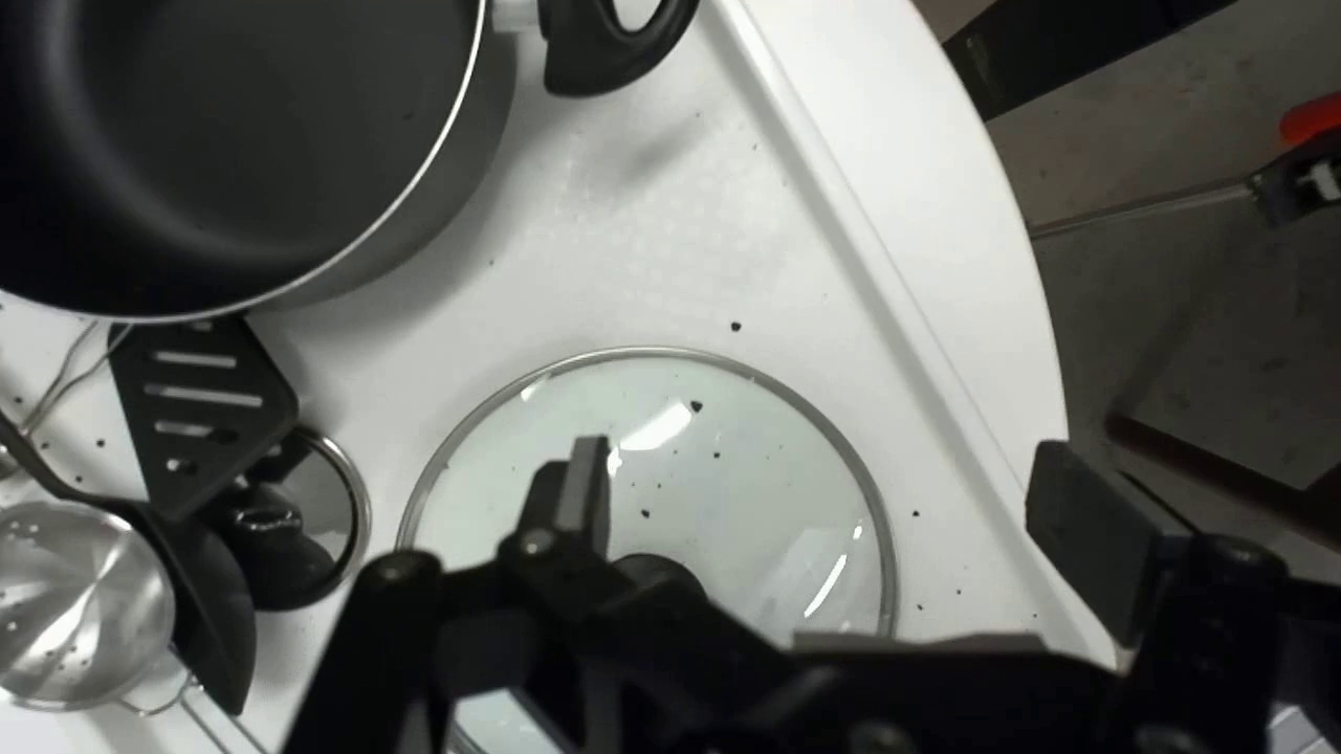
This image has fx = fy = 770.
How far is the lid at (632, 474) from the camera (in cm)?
39.0
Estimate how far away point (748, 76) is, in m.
0.37
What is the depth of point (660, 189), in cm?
38.0
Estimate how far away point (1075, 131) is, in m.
1.17
